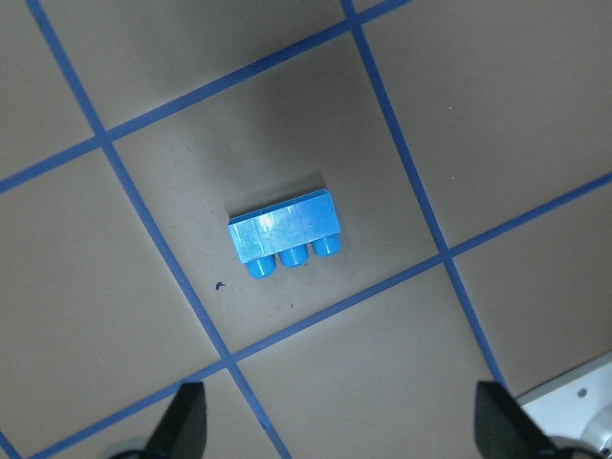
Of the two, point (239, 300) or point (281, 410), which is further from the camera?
point (281, 410)

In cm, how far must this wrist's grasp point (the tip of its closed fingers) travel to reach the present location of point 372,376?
32.4

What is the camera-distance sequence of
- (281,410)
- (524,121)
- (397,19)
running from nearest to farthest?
(397,19) < (524,121) < (281,410)

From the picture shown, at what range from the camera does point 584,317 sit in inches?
18.76

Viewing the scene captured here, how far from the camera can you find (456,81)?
411mm

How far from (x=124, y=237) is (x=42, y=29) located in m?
0.187

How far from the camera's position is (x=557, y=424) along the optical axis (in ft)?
1.628

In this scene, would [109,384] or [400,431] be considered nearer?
[109,384]

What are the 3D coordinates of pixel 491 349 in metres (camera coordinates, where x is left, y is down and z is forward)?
(-0.196, 0.126, 0.473)

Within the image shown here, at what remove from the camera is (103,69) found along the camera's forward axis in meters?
0.380

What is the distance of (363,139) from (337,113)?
34mm

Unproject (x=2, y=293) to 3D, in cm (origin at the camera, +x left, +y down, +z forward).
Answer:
(28.4, 5.7, 41.0)

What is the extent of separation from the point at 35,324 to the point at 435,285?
0.390 metres

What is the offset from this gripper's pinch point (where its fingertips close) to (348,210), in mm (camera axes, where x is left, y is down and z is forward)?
(-26, -77, 266)

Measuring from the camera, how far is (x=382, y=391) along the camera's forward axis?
0.470 meters

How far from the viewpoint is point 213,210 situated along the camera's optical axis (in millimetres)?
414

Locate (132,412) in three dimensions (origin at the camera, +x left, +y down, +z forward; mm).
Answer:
(178, 183, 448)

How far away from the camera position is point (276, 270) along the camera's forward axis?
432 millimetres

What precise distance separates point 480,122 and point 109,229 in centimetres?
36.1

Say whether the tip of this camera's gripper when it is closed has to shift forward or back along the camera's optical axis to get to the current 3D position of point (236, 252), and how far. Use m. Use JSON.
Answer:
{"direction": "forward", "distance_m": 0.264}

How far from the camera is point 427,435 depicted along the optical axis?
488 mm

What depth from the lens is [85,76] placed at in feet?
1.244

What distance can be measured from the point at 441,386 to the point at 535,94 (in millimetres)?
311

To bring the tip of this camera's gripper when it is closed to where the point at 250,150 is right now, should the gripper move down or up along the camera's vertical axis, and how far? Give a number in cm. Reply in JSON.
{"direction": "up", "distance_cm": 13.1}

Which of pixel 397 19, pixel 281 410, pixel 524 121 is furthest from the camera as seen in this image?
pixel 281 410

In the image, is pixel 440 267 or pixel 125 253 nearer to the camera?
pixel 125 253

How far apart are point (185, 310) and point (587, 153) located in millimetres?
425
